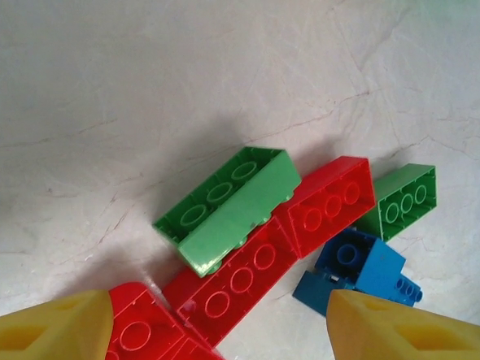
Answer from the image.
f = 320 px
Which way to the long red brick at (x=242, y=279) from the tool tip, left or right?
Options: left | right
right
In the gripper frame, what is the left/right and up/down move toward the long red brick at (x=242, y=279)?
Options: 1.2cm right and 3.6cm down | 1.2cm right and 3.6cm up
1.2cm right and 3.6cm down
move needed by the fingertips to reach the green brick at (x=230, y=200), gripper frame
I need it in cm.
0.5cm right, 1.0cm up and 4.7cm forward.
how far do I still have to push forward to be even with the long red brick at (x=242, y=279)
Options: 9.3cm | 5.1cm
5.1cm
